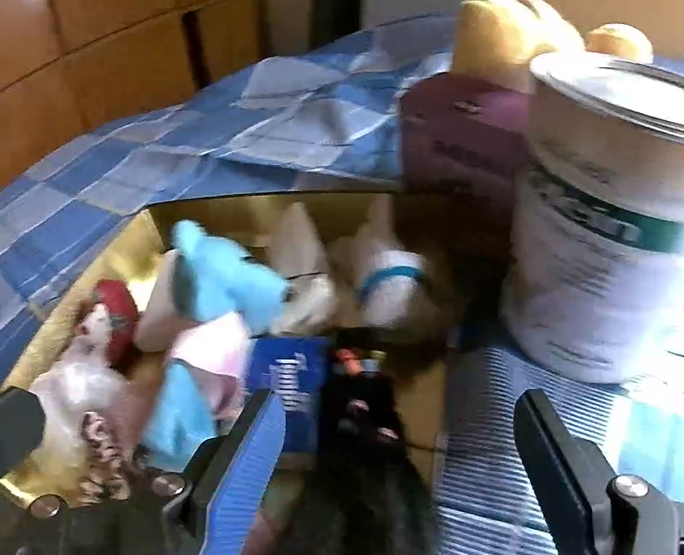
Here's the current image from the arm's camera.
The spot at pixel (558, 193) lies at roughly 18.8 cm from the camera.
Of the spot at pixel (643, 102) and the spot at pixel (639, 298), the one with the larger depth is the spot at pixel (639, 298).
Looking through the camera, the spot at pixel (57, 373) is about 23.8 cm away.
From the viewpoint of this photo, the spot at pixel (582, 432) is 21.0 cm away.
